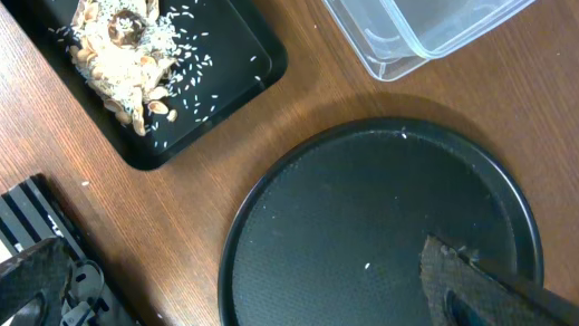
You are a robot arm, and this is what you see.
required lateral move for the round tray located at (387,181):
Right
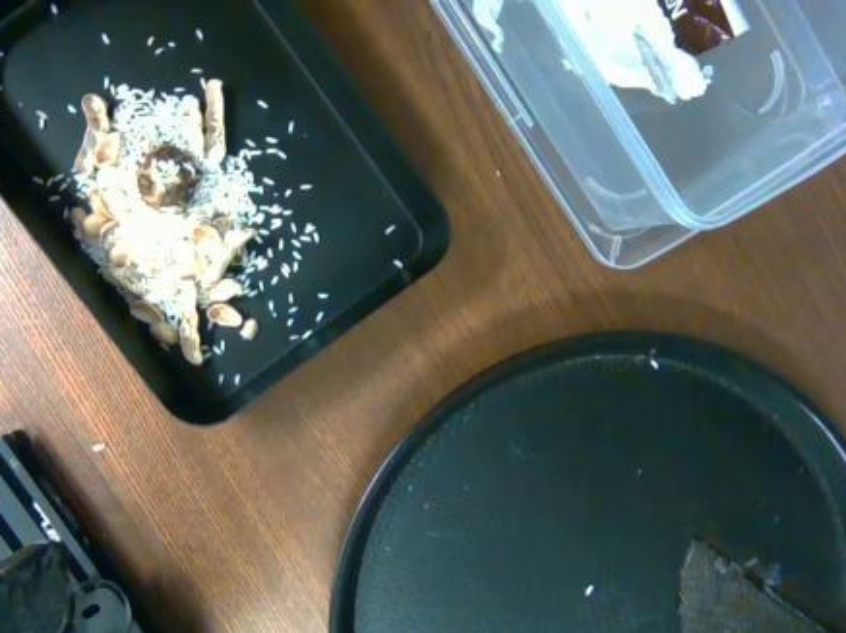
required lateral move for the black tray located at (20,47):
Left
